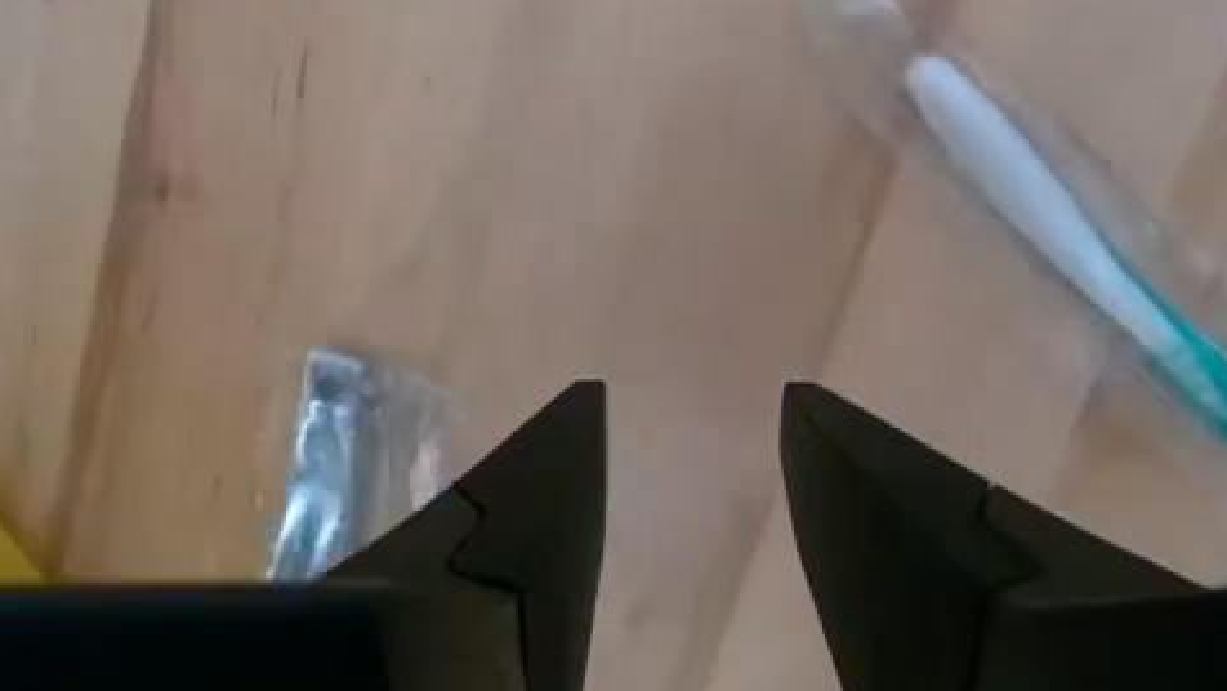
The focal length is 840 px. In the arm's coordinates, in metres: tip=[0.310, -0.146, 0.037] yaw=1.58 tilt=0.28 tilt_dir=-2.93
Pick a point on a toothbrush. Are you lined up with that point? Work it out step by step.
Toothbrush: pixel (1094, 274)
Going straight down, the gripper lands at: (693, 367)
Offset right in the picture ≈ 0.067 m
Offset up in the picture ≈ 0.018 m
Picture right, in the arm's axes = (cos(yaw), sin(yaw)) = (cos(1.58), sin(1.58)) = (-0.009, 1.000)
Picture up, in the arm's axes = (-sin(yaw), cos(yaw)) = (-1.000, -0.009)
Move = offset right × picture right + offset up × picture up = 0.067 × (-0.009, 1.000) + 0.018 × (-1.000, -0.009) = (-0.019, 0.067) m
Target = tip + move = (0.310, -0.146) + (-0.019, 0.067) = (0.291, -0.079) m
Distance to move = √((-0.019)² + 0.067²) = 0.070 m
Lined up (within 0.02 m)? 0.070 ≥ 0.02, so no
